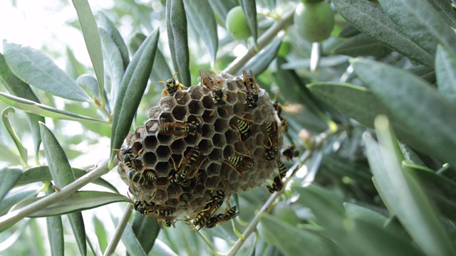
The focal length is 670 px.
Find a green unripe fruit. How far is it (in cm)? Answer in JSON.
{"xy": [237, 23], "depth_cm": 33.3}
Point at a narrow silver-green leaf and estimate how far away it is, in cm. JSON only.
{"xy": [132, 89], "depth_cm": 26.1}
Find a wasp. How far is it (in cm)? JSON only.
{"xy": [214, 89], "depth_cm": 28.6}
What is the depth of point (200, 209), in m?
0.290
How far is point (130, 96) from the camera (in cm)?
26.1
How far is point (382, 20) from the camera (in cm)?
25.6
